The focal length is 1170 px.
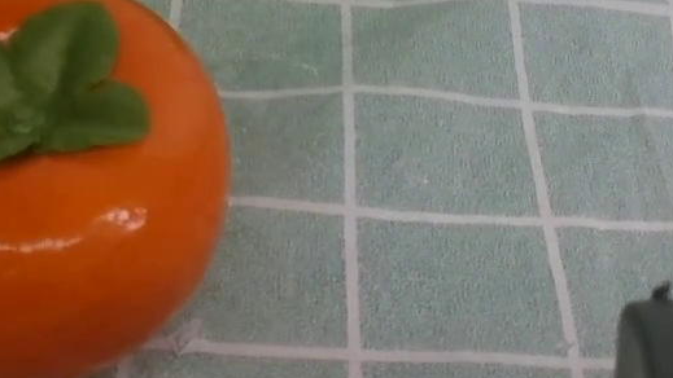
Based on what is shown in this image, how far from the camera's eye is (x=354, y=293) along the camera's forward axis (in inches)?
10.44

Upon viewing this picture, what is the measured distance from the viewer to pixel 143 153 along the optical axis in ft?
0.696

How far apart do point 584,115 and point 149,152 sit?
13.9 cm

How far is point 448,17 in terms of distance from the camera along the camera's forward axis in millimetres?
330

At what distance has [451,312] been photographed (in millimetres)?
265

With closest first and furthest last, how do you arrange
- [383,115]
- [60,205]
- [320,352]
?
[60,205] → [320,352] → [383,115]

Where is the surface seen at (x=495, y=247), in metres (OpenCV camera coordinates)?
(0.037, 0.014, 0.277)

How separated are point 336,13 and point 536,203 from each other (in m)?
0.082

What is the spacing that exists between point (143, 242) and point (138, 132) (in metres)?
0.020

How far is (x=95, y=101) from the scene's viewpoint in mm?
216

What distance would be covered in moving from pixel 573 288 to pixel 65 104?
124mm

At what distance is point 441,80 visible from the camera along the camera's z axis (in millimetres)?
313

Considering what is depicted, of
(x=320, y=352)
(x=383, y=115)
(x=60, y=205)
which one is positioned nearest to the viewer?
(x=60, y=205)

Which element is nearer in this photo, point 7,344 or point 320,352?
point 7,344

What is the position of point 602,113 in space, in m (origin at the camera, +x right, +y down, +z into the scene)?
(0.070, -0.020, 0.311)

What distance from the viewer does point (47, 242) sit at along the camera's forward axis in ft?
0.662

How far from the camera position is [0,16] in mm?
233

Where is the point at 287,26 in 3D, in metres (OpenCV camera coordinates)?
(-0.014, -0.045, 0.322)

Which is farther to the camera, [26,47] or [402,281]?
[402,281]

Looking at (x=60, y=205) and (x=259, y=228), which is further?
(x=259, y=228)

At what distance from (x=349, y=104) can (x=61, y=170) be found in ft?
0.368

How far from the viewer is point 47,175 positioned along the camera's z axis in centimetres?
20.6
